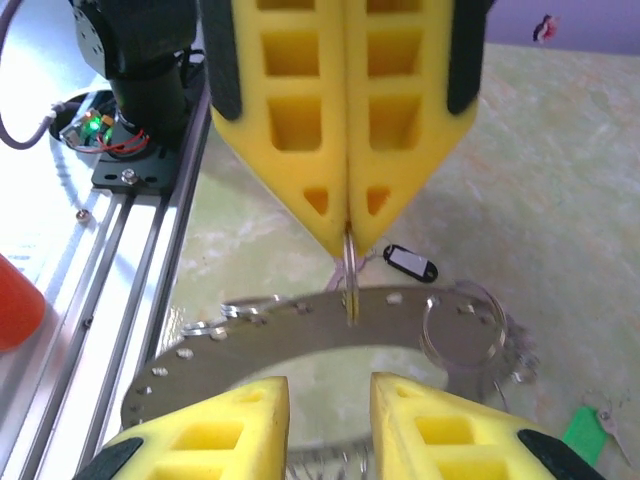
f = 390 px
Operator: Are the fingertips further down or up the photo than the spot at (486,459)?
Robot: up
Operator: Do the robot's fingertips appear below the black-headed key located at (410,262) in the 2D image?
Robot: yes
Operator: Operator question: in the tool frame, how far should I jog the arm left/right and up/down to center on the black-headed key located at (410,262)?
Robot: right by 0.071 metres, down by 0.081 metres
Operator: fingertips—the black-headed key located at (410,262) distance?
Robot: around 0.244 metres
